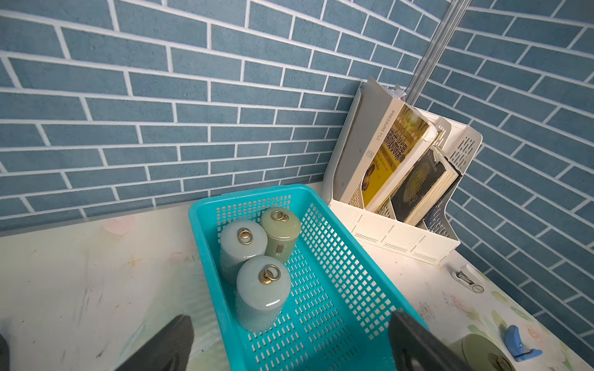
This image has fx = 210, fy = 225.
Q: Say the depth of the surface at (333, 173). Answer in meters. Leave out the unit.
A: 0.565
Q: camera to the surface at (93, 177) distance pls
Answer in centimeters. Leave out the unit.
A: 39.6
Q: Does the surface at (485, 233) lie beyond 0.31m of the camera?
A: yes
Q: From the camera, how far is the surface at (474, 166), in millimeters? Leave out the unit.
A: 596
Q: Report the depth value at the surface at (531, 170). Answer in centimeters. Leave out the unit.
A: 51.3
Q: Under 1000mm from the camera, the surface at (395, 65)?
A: yes
